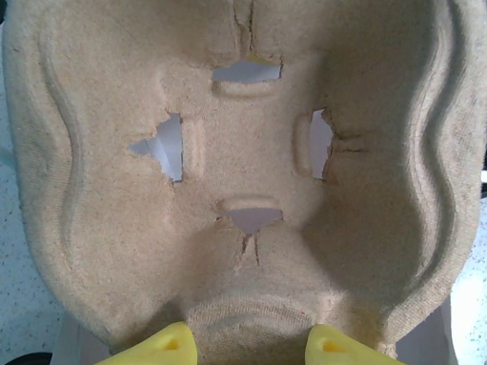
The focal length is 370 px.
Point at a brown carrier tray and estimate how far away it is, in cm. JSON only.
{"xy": [248, 174], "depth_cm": 12.3}
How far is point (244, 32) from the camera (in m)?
0.104
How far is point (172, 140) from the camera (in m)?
0.121
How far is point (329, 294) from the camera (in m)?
0.094
